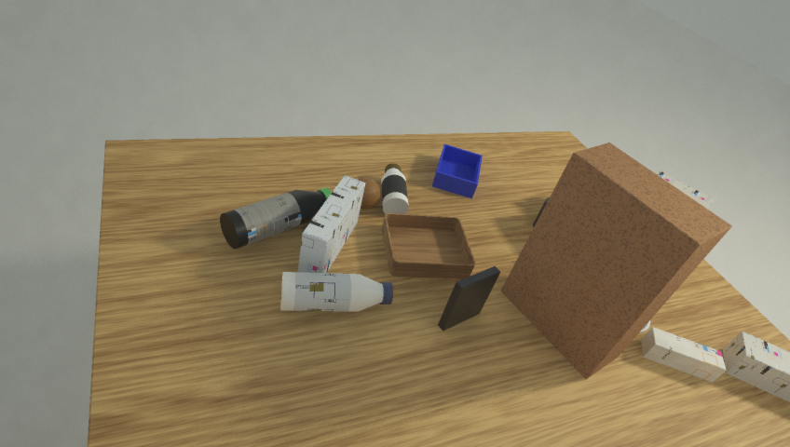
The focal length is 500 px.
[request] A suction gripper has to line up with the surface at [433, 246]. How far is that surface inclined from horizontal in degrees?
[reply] 0°.
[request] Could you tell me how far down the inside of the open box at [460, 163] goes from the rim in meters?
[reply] 0.030 m.
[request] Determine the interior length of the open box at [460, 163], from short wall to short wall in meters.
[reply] 0.097 m.
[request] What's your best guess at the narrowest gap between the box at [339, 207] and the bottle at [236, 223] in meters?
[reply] 0.009 m.
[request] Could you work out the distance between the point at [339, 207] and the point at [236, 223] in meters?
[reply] 0.142 m.
